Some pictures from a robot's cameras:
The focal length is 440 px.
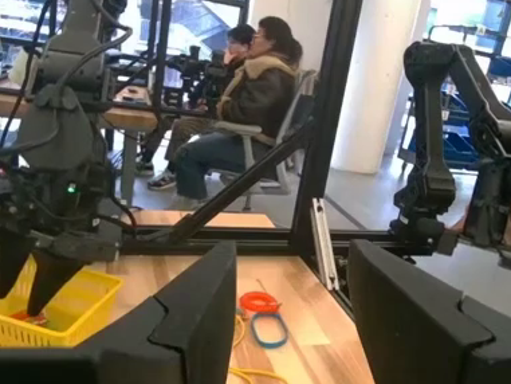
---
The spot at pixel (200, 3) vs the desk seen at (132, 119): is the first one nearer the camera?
No.

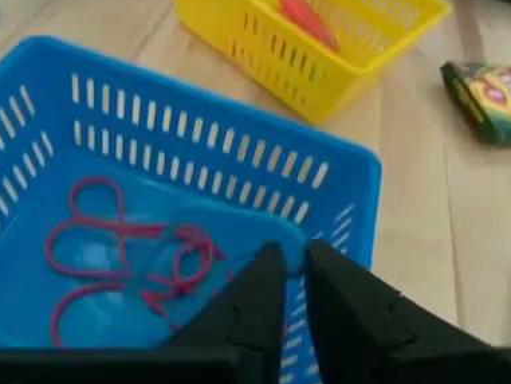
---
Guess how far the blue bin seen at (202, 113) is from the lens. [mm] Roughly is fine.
About 180 millimetres.

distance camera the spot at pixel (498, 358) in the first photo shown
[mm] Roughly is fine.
About 54 millimetres.

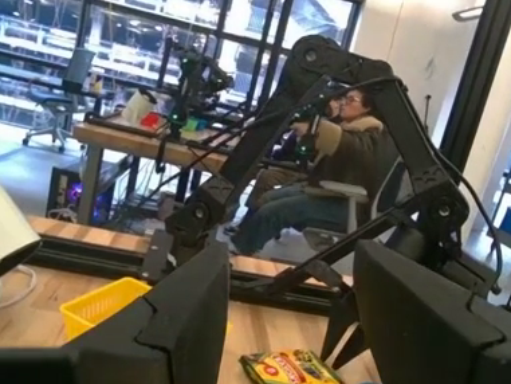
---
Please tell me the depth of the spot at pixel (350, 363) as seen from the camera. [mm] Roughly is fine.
About 580 millimetres.

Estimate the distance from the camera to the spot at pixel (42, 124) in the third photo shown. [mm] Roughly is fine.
About 4058 millimetres.

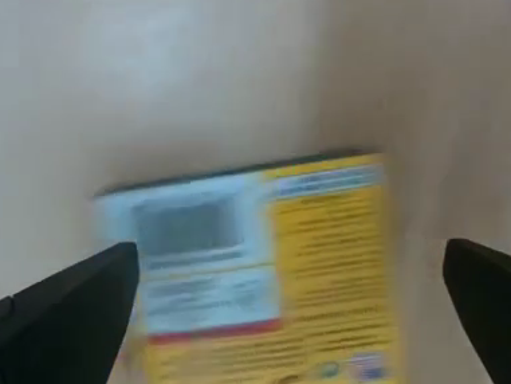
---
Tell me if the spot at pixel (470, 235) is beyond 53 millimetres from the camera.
Yes.

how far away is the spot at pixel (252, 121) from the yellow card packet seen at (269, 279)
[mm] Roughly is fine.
About 41 millimetres.

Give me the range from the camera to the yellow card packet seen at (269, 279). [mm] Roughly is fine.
About 114 millimetres.

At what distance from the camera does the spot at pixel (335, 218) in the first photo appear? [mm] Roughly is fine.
About 3238 millimetres.

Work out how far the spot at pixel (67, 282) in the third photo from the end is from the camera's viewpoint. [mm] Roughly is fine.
About 176 millimetres.

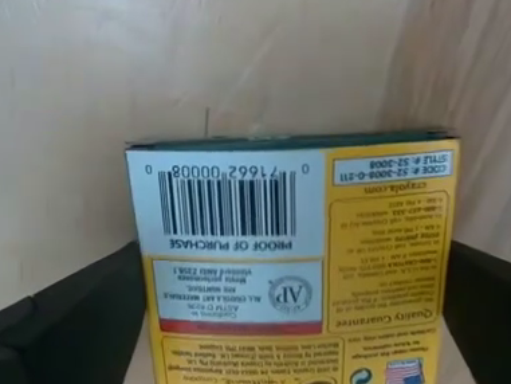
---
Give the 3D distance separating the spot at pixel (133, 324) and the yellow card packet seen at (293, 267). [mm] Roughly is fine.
About 37 millimetres.

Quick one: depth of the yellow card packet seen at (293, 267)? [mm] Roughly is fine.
About 89 millimetres.

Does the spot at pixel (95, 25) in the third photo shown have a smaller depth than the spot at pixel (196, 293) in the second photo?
No.

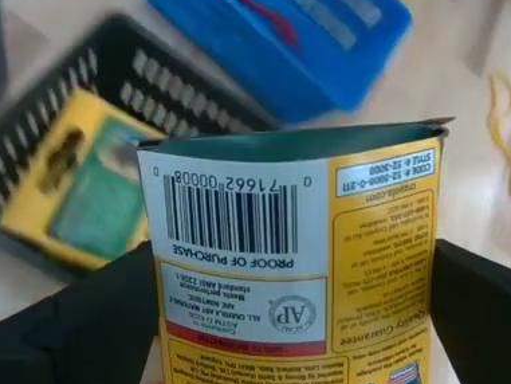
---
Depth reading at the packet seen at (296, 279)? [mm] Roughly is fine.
About 85 millimetres.

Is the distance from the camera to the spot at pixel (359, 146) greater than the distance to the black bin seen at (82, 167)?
No.

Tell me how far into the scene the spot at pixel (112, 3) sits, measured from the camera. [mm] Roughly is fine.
About 259 millimetres.

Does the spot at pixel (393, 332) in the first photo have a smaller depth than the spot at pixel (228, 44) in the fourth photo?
Yes.

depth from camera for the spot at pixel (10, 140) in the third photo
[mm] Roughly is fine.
About 4086 millimetres.

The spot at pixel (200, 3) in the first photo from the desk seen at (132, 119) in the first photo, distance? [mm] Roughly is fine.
About 2413 millimetres.

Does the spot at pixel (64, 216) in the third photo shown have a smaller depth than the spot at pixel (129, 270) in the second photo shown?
No.

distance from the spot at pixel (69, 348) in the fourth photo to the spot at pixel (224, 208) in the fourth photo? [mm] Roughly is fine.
About 48 millimetres.

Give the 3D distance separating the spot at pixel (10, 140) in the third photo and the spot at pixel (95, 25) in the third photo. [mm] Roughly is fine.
About 1355 millimetres.

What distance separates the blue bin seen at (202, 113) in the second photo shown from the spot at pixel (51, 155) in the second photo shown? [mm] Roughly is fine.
About 78 millimetres.

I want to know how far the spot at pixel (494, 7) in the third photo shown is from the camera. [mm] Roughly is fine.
About 605 millimetres.

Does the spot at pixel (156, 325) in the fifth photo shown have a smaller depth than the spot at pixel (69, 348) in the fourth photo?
No.

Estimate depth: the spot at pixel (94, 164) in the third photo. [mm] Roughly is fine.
About 1979 millimetres.

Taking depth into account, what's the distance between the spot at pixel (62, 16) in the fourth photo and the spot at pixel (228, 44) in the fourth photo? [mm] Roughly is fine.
About 43 millimetres.

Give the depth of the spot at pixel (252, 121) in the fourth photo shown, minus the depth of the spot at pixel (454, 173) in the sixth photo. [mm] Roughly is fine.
-233 millimetres.

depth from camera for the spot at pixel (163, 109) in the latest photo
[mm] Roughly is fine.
About 219 millimetres.

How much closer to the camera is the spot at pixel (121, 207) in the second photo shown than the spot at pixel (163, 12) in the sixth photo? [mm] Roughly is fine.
66 millimetres.

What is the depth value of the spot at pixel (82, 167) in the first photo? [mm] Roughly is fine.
About 413 millimetres.

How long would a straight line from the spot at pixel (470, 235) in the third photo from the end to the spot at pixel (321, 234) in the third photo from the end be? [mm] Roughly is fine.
About 43 millimetres.

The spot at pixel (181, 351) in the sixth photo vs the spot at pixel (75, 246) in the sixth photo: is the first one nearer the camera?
Yes.

